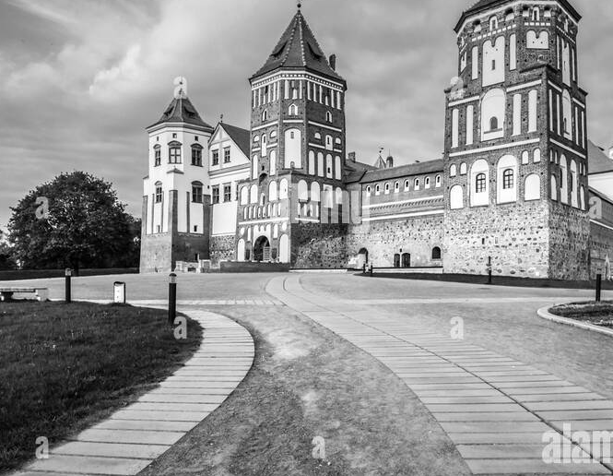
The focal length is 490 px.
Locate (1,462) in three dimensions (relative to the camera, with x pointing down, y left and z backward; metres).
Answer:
(1.71, 2.31, -3.77)

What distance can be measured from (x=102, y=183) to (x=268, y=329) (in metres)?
53.3

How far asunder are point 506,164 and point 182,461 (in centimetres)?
3728

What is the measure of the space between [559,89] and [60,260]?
48.3 meters

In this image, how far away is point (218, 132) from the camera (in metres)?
56.0

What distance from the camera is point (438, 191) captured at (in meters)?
47.7

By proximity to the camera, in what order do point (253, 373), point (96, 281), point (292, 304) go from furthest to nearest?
point (96, 281), point (292, 304), point (253, 373)

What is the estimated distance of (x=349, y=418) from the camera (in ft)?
15.3

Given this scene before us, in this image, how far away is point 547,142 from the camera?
34651 mm

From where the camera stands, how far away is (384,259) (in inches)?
1993

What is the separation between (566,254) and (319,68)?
3016 centimetres

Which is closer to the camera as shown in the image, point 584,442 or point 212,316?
point 584,442

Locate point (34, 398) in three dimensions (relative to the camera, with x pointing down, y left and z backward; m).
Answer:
(1.68, 2.84, -5.21)

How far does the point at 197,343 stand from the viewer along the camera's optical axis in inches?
342

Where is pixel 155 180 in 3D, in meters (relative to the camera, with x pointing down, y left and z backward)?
(-6.26, 16.54, -55.11)

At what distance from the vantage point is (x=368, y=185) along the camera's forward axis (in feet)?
174

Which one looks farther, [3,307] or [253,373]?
[3,307]

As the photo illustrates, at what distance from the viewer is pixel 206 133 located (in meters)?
56.7

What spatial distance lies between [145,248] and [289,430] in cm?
5264

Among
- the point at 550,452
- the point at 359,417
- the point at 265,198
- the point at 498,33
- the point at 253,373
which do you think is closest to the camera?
the point at 550,452

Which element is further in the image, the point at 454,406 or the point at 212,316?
the point at 212,316

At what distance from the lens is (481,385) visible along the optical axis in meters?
5.63

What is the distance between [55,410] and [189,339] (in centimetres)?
412
